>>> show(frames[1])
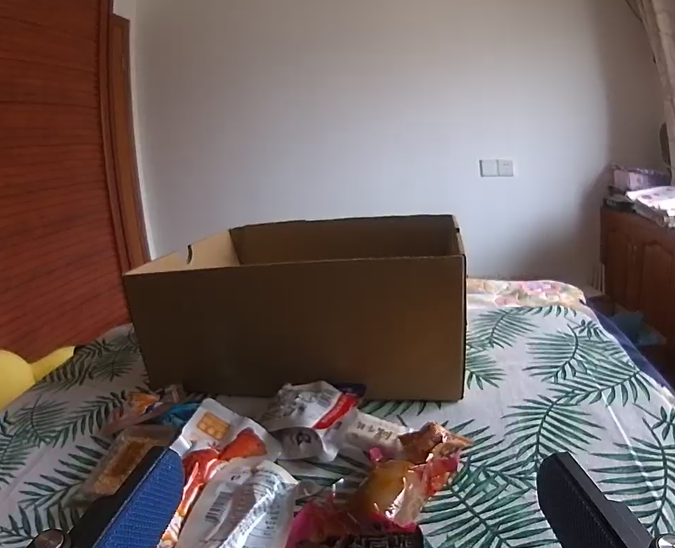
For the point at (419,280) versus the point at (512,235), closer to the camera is the point at (419,280).
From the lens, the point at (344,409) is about thirty centimetres away.
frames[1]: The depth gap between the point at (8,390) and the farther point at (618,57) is one hundred thirteen centimetres.
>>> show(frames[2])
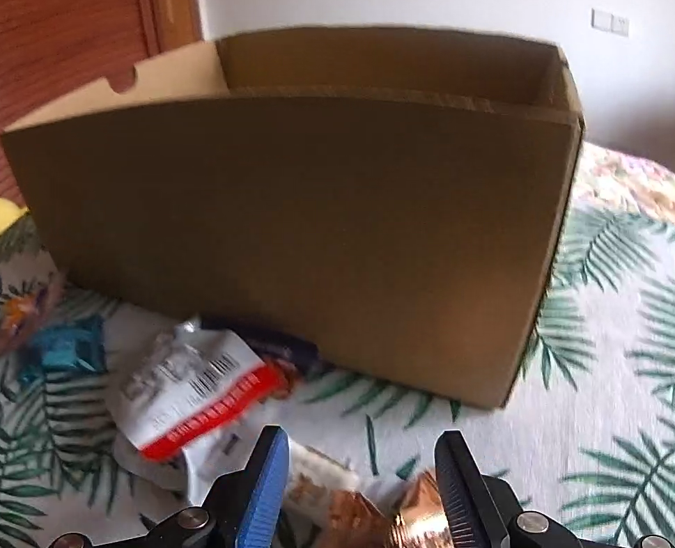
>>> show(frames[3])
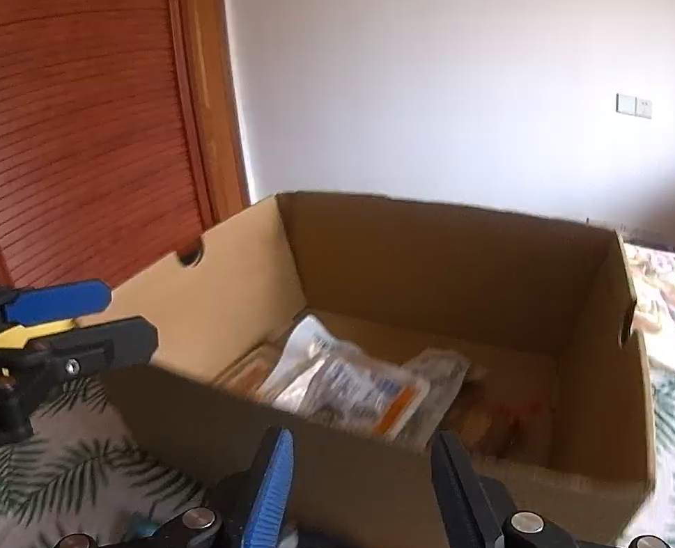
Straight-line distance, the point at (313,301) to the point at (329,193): eleven centimetres.
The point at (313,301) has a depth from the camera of forty-three centimetres.
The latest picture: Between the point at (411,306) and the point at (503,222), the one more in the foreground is the point at (503,222).
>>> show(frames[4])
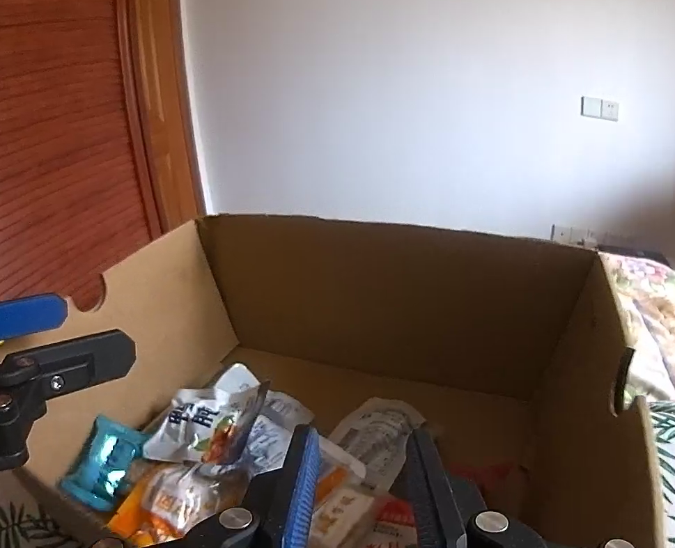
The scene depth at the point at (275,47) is one hundred seventy-eight centimetres.
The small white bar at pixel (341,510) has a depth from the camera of eighteen centimetres.
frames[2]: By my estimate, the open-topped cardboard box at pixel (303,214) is fourteen centimetres from the camera.
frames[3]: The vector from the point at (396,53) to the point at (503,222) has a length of one hundred seventy-three centimetres.
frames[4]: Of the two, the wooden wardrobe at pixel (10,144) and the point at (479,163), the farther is the point at (479,163).
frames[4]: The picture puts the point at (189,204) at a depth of two hundred ten centimetres.
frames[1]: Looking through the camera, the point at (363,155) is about two hundred eight centimetres away.
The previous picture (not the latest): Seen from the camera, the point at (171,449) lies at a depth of twenty-four centimetres.
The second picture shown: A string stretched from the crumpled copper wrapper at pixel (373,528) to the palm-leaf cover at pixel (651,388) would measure fifteen centimetres.
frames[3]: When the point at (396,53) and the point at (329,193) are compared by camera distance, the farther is the point at (396,53).
